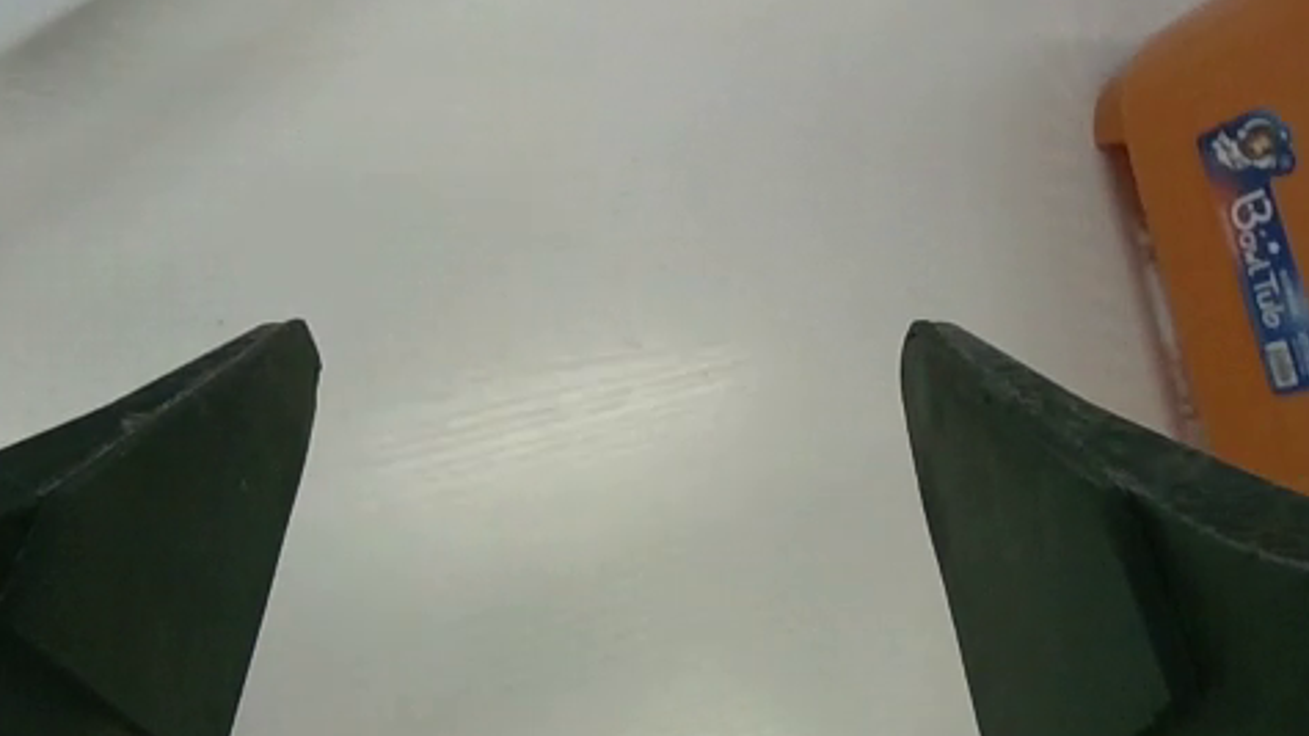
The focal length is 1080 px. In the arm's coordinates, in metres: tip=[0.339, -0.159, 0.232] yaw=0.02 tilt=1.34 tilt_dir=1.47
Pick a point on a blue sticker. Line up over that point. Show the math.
Blue sticker: at (1266, 266)
Spot straight below the gripper: (329, 545)
Offset right in the picture ≈ 0.364 m
Offset up in the picture ≈ 0.123 m
Picture right, in the arm's axes = (cos(yaw), sin(yaw)) = (cos(0.02), sin(0.02)) = (1.000, 0.020)
Picture up, in the arm's axes = (-sin(yaw), cos(yaw)) = (-0.020, 1.000)
Move = offset right * picture right + offset up * picture up = 0.364 * (1.000, 0.020) + 0.123 * (-0.020, 1.000) = (0.362, 0.130) m
New position = tip + move = (0.339, -0.159) + (0.362, 0.130) = (0.701, -0.029) m
Distance to move = sqrt(0.362^2 + 0.130^2) = 0.385 m
Lined up already (within 0.02 m)? 0.385 >= 0.02, so no
